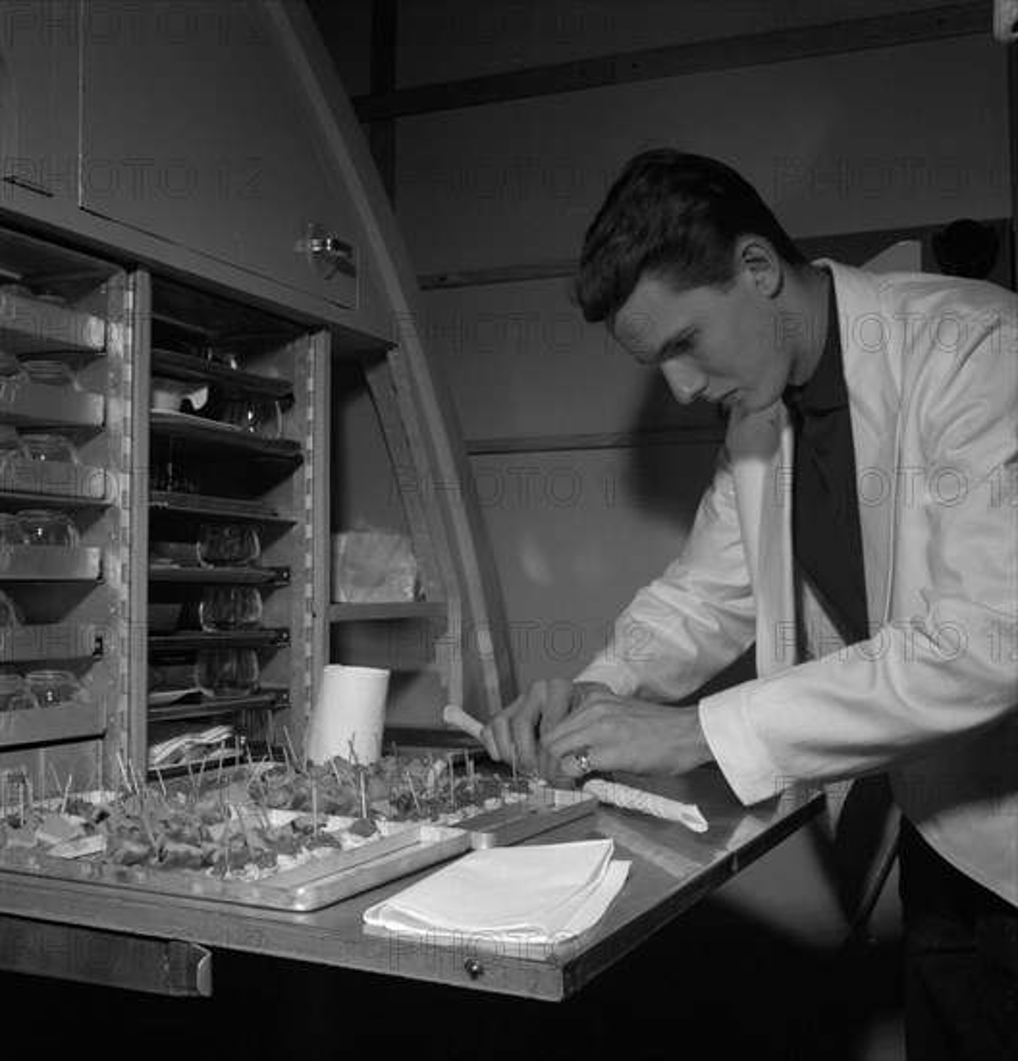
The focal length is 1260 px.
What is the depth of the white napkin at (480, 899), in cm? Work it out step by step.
Edge pixels: (369, 909), (623, 887)
Actual size: about 24.0 cm
Size in the image = sqrt((623 - 369)^2 + (909 - 887)^2) = 255 px
Distance = focal length * actual size / size in the image = 1260 * 24.0 / 255 = 118.6 cm
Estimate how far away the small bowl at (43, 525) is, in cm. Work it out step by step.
Edge pixels: (17, 526), (77, 528)
Actual size: about 8.8 cm
Size in the image = sqrt((77 - 17)^2 + (528 - 526)^2) = 60 px
Distance = focal length * actual size / size in the image = 1260 * 8.8 / 60 = 184.8 cm
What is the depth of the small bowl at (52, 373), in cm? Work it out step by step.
Edge pixels: (23, 367), (76, 377)
Actual size: about 8.0 cm
Size in the image = sqrt((76 - 23)^2 + (377 - 367)^2) = 54 px
Distance = focal length * actual size / size in the image = 1260 * 8.0 / 54 = 186.7 cm
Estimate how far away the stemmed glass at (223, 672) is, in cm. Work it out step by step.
Edge pixels: (194, 672), (259, 672)
Actual size: about 11.4 cm
Size in the image = 259 - 194 = 65 px
Distance = focal length * actual size / size in the image = 1260 * 11.4 / 65 = 221.0 cm
